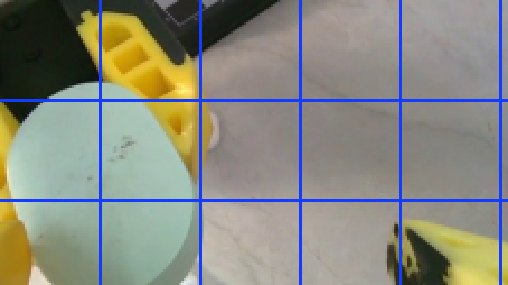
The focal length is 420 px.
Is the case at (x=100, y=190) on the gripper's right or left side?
left
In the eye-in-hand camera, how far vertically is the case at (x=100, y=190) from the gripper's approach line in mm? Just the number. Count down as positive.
-8
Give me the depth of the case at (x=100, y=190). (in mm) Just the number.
97
